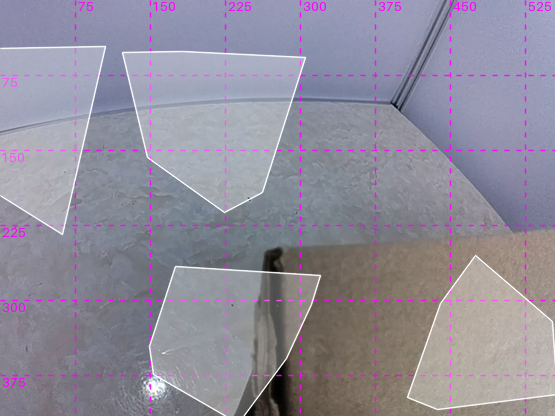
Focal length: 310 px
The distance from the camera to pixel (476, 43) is 58 centimeters.
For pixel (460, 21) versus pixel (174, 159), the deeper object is pixel (460, 21).
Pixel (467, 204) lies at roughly 55 centimeters from the camera.
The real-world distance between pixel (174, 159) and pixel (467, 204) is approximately 56 centimeters.
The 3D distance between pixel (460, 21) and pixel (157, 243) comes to 85 centimeters.
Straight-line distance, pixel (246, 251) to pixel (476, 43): 74 centimeters.
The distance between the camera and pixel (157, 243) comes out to 33 centimeters.
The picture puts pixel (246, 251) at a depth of 35 centimeters.
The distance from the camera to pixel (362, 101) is 78 centimeters.
